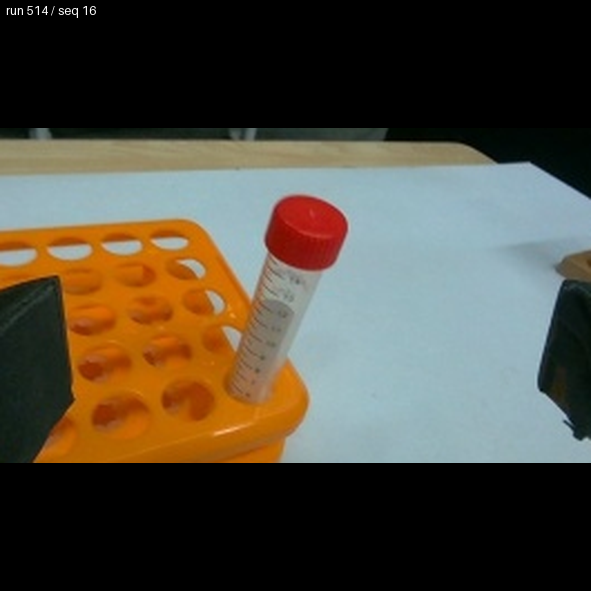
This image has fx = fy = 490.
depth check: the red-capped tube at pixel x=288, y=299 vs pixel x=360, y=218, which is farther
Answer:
pixel x=360, y=218
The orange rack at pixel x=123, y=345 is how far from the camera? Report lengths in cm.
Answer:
17.0
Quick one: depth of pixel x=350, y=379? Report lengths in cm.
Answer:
25.5
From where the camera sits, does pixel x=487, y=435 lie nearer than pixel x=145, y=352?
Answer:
No.
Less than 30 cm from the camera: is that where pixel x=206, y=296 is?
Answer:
Yes.
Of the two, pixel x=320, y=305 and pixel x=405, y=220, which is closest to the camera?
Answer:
pixel x=320, y=305
